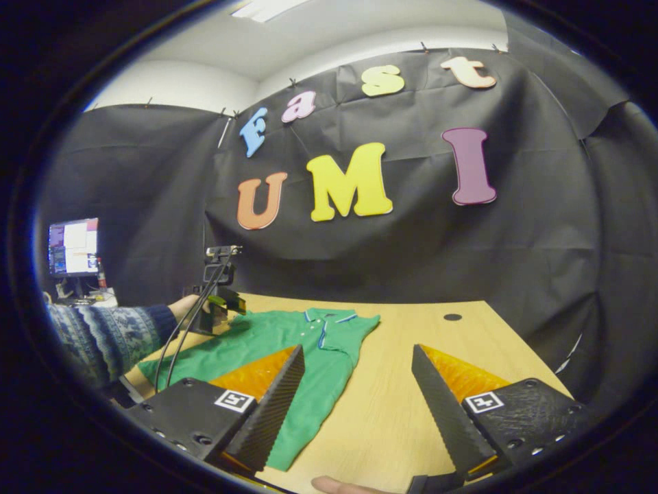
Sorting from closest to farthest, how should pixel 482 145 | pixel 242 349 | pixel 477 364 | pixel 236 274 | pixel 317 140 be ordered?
pixel 477 364
pixel 242 349
pixel 482 145
pixel 317 140
pixel 236 274

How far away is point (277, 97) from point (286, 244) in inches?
42.15

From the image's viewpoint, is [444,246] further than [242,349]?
Yes

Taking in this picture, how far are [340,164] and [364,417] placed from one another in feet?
2.92

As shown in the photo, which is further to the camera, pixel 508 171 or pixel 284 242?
pixel 284 242

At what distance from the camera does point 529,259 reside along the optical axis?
0.47 meters

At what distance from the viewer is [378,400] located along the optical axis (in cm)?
25.3

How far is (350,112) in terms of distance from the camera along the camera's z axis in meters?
0.79

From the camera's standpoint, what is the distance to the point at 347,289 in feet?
2.79

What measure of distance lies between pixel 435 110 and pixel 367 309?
874mm

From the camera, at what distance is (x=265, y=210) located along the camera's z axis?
1.01m

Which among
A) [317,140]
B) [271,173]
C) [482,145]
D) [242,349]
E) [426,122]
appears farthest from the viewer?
[271,173]

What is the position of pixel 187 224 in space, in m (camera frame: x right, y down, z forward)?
(-0.808, -0.146, 1.045)

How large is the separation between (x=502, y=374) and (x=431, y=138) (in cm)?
79.8

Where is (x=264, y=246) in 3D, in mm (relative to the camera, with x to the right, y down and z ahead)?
(-302, -3, 999)

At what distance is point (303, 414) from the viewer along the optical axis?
0.23 metres

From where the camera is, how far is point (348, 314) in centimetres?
64.4

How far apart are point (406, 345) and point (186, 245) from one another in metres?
1.17

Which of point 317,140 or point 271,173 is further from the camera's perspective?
point 271,173

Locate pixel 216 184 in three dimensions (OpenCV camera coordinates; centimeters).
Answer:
(-69.4, -42.8, 116.1)

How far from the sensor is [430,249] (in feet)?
2.25

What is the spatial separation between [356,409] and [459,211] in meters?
0.67

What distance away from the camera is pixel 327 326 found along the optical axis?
1.839 ft
